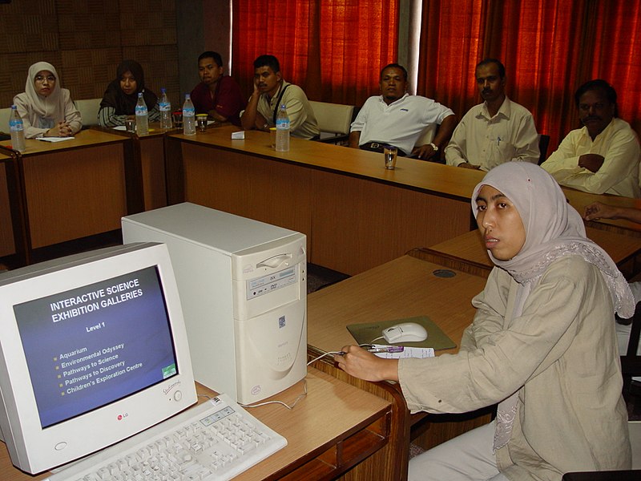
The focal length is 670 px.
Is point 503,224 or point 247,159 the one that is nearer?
point 503,224

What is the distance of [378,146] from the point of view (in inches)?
185

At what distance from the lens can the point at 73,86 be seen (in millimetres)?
6602

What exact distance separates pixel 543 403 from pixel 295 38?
219 inches

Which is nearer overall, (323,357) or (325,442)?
(325,442)

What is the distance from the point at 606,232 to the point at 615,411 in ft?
4.45

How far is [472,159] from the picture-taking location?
443 centimetres

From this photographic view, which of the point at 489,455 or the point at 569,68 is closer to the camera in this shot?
the point at 489,455

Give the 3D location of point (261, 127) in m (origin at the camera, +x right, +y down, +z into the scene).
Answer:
(-0.45, -0.85, 5.04)

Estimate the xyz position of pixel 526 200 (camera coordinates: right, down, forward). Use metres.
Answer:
(0.45, -0.09, 1.45)

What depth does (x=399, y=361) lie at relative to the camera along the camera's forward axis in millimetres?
1471

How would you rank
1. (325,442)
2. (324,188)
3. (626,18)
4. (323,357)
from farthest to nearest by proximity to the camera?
(626,18) → (324,188) → (323,357) → (325,442)

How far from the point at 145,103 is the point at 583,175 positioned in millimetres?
3285

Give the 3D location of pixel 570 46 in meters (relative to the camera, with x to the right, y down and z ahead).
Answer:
(1.85, -1.43, 4.92)

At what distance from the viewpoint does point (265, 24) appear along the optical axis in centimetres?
674

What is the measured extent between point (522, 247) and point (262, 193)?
287cm

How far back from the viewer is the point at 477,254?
2.44 m

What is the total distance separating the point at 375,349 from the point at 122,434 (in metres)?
0.67

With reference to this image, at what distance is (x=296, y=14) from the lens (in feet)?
21.0

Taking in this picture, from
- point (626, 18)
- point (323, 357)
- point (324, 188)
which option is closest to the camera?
point (323, 357)

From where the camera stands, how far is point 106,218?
4.54 m

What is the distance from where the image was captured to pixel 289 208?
13.4 feet

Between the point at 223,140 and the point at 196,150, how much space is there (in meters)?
0.22
